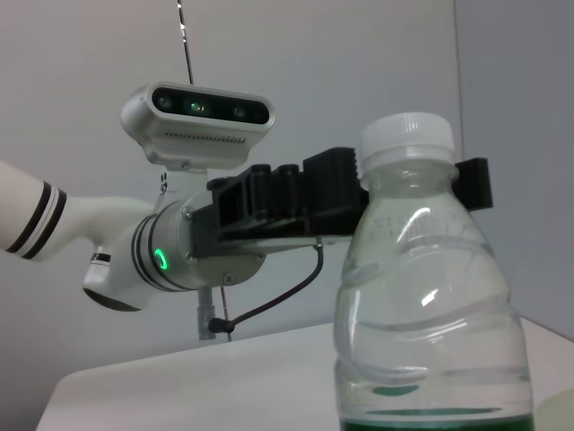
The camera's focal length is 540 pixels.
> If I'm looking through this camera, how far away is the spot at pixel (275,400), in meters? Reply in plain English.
Relative to the camera, the spot at pixel (275,400) sits at a depth of 0.570 meters.
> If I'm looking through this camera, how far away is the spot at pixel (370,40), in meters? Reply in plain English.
Relative to the camera, the spot at pixel (370,40) sits at a depth of 0.738 meters.
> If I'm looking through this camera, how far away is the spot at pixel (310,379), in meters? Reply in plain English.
Relative to the camera, the spot at pixel (310,379) sits at a depth of 0.609 meters.
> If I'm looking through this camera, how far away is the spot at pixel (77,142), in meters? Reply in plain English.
Relative to the camera, the spot at pixel (77,142) sits at a depth of 0.671 meters.
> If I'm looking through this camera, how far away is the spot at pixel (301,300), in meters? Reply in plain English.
Relative to the camera, the spot at pixel (301,300) sits at a depth of 0.772 meters.
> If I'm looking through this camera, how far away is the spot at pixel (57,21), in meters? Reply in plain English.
Relative to the camera, the spot at pixel (57,21) sits at a depth of 0.646 meters.
